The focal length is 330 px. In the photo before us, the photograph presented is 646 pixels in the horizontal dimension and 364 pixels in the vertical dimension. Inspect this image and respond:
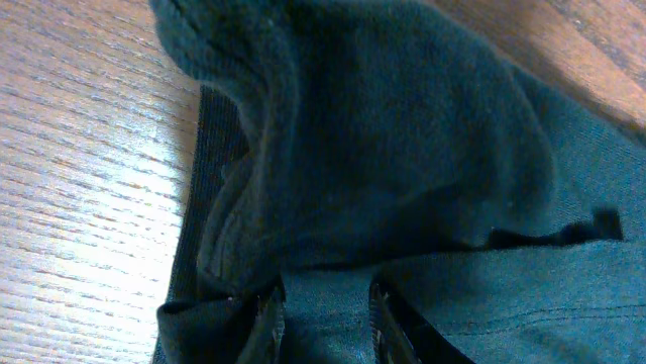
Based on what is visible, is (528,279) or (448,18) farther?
(528,279)

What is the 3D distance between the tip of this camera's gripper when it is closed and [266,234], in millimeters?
26

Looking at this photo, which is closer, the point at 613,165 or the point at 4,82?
the point at 4,82

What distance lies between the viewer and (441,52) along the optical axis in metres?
0.08

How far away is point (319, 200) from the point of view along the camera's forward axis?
89 millimetres

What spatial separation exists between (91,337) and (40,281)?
21 mm

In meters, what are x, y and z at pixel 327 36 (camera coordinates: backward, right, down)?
(-0.079, 0.000, -0.035)

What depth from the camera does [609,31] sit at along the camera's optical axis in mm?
89

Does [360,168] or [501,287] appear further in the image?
[501,287]

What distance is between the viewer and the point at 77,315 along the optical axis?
9.2 cm

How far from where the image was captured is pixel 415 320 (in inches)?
2.70

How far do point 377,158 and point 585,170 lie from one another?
0.07m

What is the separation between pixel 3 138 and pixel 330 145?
0.252 ft

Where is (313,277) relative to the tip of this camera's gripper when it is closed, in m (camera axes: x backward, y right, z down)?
(-0.002, -0.003, -0.006)

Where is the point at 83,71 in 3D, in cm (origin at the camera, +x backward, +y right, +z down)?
(-7.4, -5.6, -2.5)

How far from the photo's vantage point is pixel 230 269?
90 millimetres

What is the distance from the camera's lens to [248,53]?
0.249ft

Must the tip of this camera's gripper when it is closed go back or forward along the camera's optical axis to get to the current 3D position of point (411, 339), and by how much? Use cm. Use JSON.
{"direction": "back", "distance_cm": 3.4}

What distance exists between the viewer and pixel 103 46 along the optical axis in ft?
0.24

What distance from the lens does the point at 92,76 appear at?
2.94 inches

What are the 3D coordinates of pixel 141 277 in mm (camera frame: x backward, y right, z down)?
(-91, -51, 27)

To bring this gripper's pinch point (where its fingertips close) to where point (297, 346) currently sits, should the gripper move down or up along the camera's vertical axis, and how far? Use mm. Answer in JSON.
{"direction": "down", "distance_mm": 19}

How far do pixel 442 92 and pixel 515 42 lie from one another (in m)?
0.02

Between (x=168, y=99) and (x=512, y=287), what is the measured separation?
0.12 meters

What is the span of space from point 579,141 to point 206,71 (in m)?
0.11
